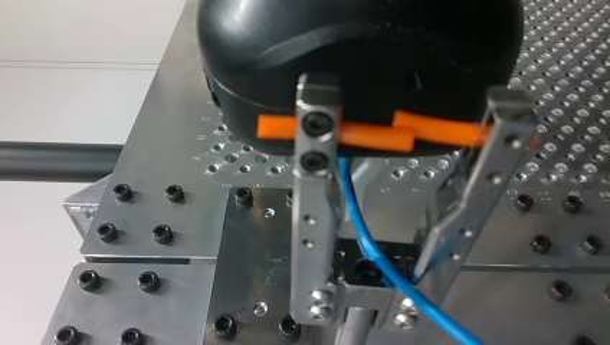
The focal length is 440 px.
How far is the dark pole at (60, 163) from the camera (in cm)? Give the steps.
True size ≈ 2.7 cm
Opposite edges: (60, 180), (61, 144)
Size in pixels = sqrt((61 - 60)^2 + (180 - 144)^2) = 36 px
Distance = focal length * true size / size in pixels = 440 * 2.7 / 36 = 33.0 cm
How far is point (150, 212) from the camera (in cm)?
25.8
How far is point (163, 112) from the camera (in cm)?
32.2
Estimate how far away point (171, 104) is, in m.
0.33
